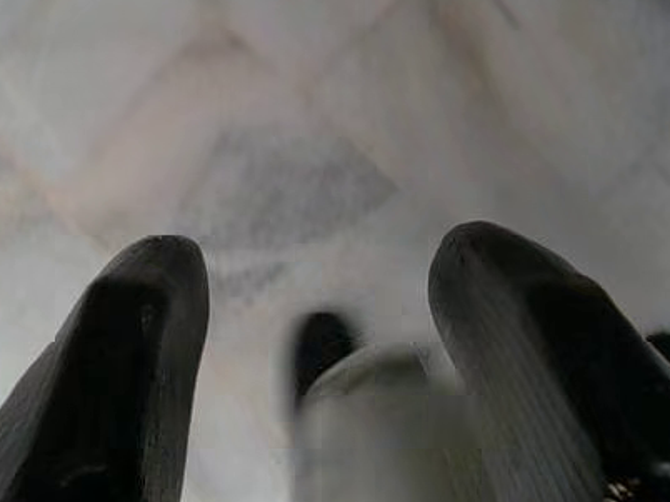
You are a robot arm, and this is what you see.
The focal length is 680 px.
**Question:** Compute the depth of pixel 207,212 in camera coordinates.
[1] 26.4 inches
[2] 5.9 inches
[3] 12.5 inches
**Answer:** [1]

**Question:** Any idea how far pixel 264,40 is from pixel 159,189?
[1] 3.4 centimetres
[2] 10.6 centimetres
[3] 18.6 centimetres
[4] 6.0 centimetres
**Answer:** [3]

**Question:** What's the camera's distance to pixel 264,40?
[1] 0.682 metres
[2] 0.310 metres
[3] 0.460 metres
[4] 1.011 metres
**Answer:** [1]

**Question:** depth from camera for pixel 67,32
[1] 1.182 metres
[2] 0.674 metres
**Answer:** [2]

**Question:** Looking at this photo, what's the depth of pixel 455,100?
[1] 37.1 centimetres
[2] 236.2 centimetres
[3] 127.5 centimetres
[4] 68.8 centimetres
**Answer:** [4]

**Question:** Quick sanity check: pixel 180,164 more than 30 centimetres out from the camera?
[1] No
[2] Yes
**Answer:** [2]

